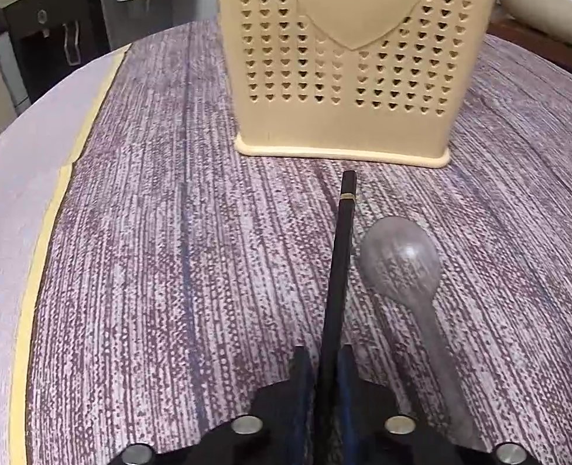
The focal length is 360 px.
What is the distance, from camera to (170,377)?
0.12 metres

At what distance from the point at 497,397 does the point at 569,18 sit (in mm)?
741

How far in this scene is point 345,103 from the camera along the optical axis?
182mm

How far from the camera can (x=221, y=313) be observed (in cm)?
14.3

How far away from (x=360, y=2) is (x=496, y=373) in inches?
6.66

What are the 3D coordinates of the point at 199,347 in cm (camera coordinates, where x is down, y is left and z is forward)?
(4.4, 3.5, 13.2)

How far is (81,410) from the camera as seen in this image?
114 mm

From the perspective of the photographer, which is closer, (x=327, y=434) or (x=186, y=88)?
(x=327, y=434)

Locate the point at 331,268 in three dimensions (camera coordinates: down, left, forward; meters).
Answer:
(0.015, -0.019, 0.149)

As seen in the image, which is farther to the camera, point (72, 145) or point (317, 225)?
point (72, 145)

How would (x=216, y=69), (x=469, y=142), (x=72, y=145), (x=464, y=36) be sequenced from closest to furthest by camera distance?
(x=464, y=36)
(x=469, y=142)
(x=72, y=145)
(x=216, y=69)

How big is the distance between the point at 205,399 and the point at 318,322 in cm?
5.3

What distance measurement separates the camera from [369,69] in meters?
0.16

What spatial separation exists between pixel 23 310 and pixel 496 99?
384mm

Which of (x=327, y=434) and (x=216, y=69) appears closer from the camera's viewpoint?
(x=327, y=434)

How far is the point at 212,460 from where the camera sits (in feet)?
0.21

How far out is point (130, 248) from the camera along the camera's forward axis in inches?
6.66

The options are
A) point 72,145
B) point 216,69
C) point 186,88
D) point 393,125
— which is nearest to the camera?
point 393,125

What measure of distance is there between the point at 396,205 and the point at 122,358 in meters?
0.15

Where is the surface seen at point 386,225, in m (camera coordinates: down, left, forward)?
(-0.003, -0.043, 0.149)

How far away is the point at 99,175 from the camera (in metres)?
0.21

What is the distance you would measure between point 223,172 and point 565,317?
0.646 feet

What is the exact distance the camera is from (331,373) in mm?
118
